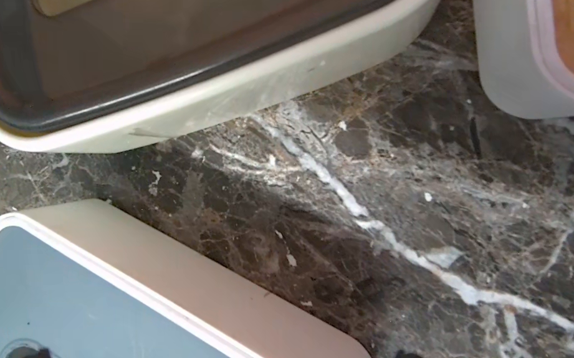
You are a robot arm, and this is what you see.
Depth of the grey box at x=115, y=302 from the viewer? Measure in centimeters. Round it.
16
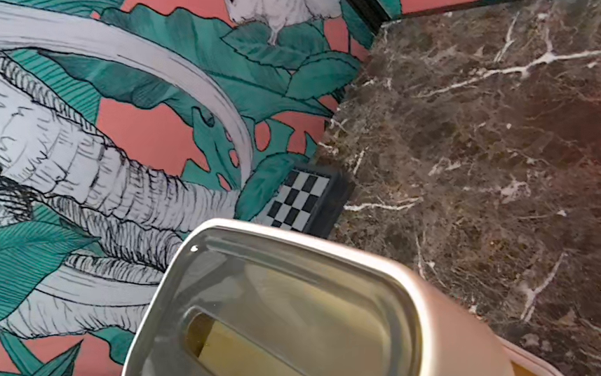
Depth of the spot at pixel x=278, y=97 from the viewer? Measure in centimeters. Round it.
85
